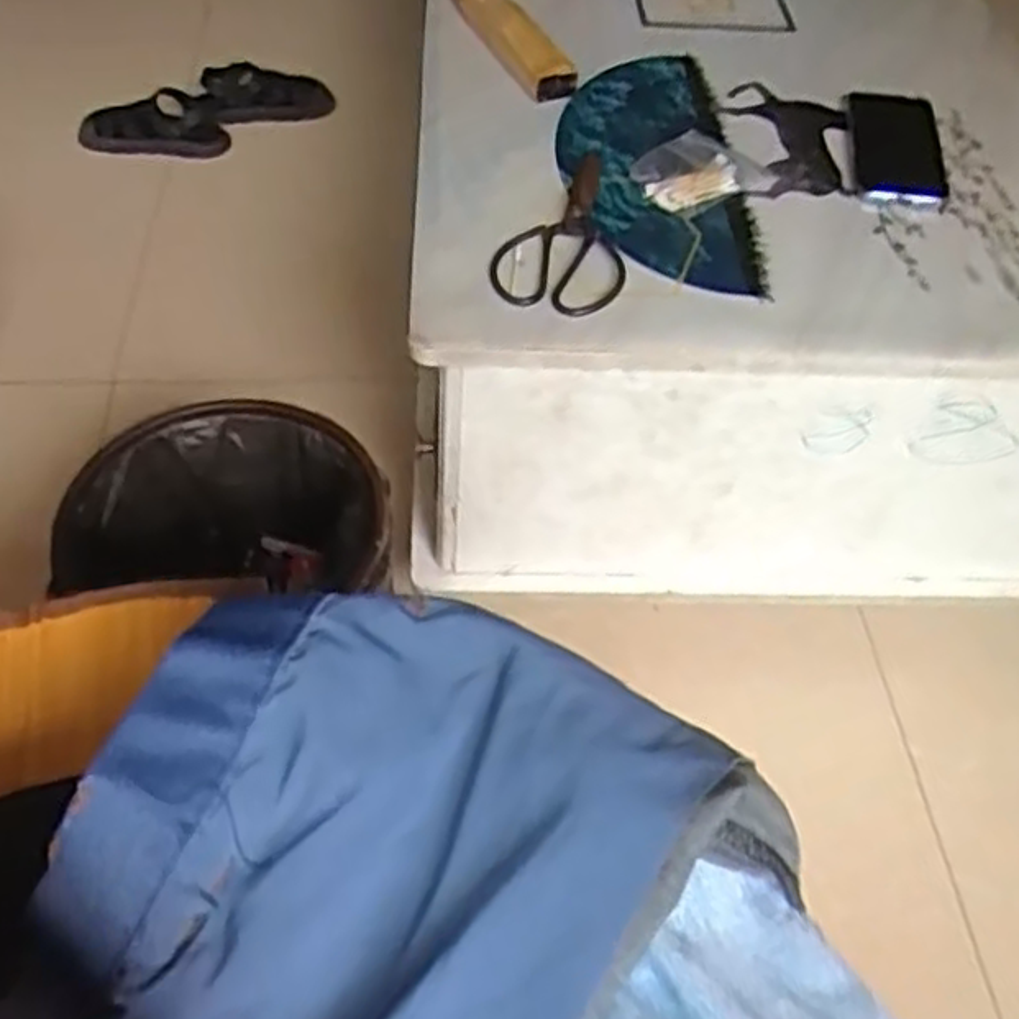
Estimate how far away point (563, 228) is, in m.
0.814
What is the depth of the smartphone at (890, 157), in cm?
92.9
